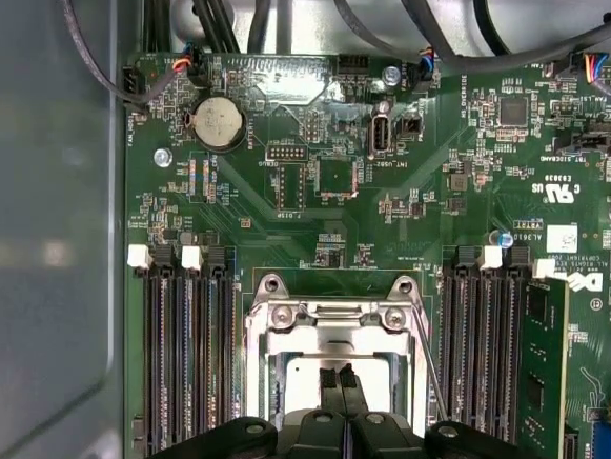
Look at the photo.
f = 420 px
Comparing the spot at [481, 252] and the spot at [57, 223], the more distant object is the spot at [481, 252].
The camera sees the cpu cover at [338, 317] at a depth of seventeen centimetres.
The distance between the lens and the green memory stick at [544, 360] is fifteen centimetres.
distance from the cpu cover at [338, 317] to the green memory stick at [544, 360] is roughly eight centimetres
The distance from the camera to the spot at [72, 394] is fourteen centimetres.
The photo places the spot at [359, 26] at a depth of thirteen centimetres.
